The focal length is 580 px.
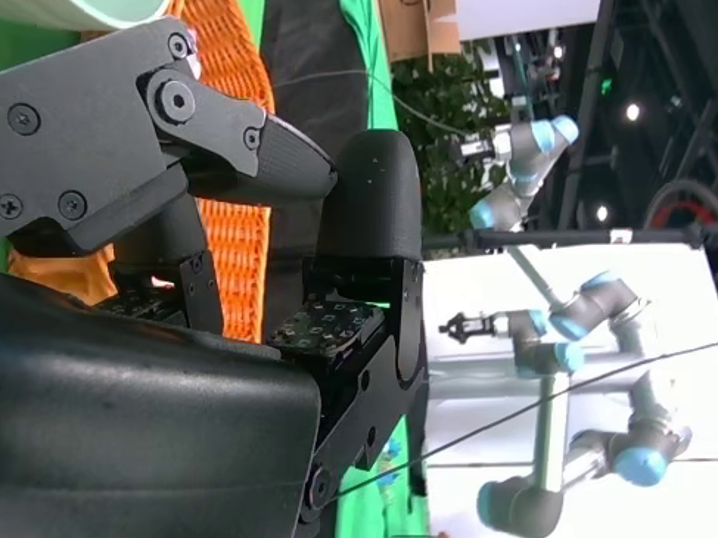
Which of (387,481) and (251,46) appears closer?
(251,46)

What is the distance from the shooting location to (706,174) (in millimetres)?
4724

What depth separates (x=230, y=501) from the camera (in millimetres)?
95

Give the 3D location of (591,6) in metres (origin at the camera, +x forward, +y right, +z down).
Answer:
(2.885, 1.168, -1.321)

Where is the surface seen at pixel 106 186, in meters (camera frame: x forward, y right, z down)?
(0.102, -0.046, -0.015)

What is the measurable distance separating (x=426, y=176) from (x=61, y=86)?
4.637 m

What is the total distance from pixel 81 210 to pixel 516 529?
4.948ft

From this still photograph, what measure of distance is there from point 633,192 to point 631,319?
4.555 m

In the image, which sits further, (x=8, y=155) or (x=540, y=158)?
(x=540, y=158)

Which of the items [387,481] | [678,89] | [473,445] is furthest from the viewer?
[678,89]

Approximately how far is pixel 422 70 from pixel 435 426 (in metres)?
3.557

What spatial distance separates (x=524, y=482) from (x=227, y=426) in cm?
151.2

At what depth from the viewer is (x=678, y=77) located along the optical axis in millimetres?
4616

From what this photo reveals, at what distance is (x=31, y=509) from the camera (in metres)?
0.068

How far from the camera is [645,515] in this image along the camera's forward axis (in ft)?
6.037

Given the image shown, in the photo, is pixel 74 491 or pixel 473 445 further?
pixel 473 445

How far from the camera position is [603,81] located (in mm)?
5774

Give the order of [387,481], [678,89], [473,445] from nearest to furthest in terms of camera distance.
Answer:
1. [387,481]
2. [473,445]
3. [678,89]

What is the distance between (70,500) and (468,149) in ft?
4.532

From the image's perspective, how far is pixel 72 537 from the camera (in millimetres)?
73

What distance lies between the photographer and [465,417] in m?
1.869

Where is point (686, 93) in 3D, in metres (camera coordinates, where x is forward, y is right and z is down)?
(4.610, 2.586, -1.393)

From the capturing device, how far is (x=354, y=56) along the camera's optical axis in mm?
1225
